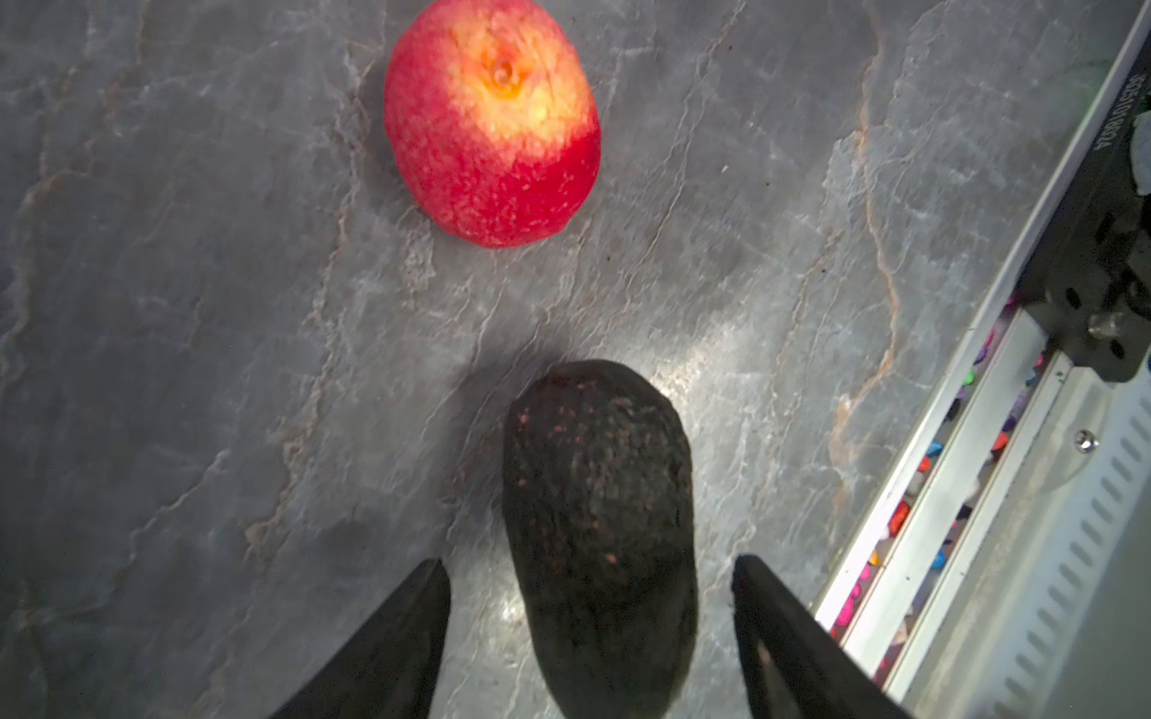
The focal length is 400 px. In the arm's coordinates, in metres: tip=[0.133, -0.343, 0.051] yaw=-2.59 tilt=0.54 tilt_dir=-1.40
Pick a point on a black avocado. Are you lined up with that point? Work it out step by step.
Black avocado: at (597, 453)
Spot straight below the gripper: (577, 587)
Error right in the picture ≈ 0.001 m
Error up in the picture ≈ 0.031 m
Picture right, in the arm's axes = (cos(yaw), sin(yaw)) = (cos(-2.59), sin(-2.59)) = (-0.852, -0.524)
Picture up, in the arm's axes = (-sin(yaw), cos(yaw)) = (0.524, -0.852)
Move = error right × picture right + error up × picture up = 0.001 × (-0.852, -0.524) + 0.031 × (0.524, -0.852) = (0.015, -0.027) m
Target = tip + move = (0.133, -0.343) + (0.015, -0.027) = (0.148, -0.370) m
Distance to move = √(0.015² + (-0.027)²) = 0.031 m
Lined up (within 0.02 m)? 0.031 ≥ 0.02, so no
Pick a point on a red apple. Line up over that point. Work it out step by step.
Red apple: at (489, 103)
Spot straight below the gripper: (577, 587)
Error right in the picture ≈ -0.021 m
Error up in the picture ≈ 0.097 m
Picture right, in the arm's axes = (cos(yaw), sin(yaw)) = (cos(-2.59), sin(-2.59)) = (-0.852, -0.524)
Picture up, in the arm's axes = (-sin(yaw), cos(yaw)) = (0.524, -0.852)
Move = error right × picture right + error up × picture up = -0.021 × (-0.852, -0.524) + 0.097 × (0.524, -0.852) = (0.069, -0.072) m
Target = tip + move = (0.133, -0.343) + (0.069, -0.072) = (0.202, -0.415) m
Distance to move = √(0.069² + (-0.072)²) = 0.100 m
Lined up to begin with (within 0.02 m)? 0.100 ≥ 0.02, so no
